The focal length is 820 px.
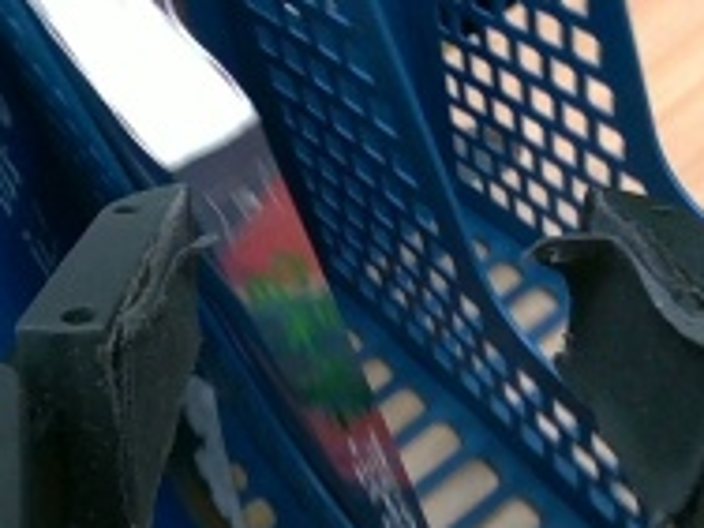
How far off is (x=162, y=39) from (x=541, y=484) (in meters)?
0.251

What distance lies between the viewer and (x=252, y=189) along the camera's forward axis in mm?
132

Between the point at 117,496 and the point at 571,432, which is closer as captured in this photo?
the point at 117,496

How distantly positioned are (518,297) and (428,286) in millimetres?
97

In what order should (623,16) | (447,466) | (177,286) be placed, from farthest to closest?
(447,466) → (623,16) → (177,286)

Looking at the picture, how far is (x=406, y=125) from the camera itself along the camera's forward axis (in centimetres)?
24.8

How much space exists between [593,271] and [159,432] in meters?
0.061

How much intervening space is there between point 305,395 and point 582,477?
174mm

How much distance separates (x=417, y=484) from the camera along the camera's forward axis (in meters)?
0.341

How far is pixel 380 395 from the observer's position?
0.373 meters

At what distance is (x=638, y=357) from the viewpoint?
0.323 feet

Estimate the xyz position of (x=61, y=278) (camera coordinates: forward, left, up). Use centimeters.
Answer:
(8.5, 3.1, -0.2)

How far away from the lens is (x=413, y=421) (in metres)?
0.361

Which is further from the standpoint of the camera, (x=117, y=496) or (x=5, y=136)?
(x=5, y=136)

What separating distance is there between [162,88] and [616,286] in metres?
0.079

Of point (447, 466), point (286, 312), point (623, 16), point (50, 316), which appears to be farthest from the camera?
point (447, 466)

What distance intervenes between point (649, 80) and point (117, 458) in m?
0.468

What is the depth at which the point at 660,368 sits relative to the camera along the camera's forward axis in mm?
93

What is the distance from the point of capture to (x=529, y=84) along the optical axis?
12.97 inches

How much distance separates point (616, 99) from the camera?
11.45 inches

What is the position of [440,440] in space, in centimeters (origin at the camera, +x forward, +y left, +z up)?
(35.5, -3.8, -7.7)

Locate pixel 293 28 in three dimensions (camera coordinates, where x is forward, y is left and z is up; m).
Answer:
(0.277, 0.020, 0.080)

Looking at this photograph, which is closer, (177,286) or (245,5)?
(177,286)
